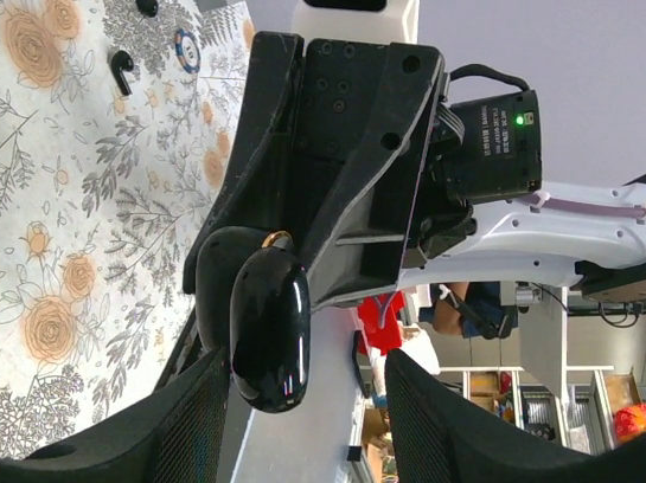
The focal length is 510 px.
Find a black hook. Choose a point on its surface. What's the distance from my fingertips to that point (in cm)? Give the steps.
Where the fingertips would meet: at (308, 354), depth ≈ 14.9 cm
Black hook: at (120, 64), depth ≈ 37.4 cm
Forward = object depth - fingertip depth = 37.4 - 14.9 = 22.5 cm
Right of the fingertips ≈ -14.3 cm
Down from the fingertips ≈ -18.5 cm
Distance = √(forward² + right² + down²) = √(22.5² + (-14.3)² + (-18.5)²) = 32.4 cm
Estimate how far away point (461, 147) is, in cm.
28.3
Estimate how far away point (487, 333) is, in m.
1.549
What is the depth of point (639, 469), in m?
0.039
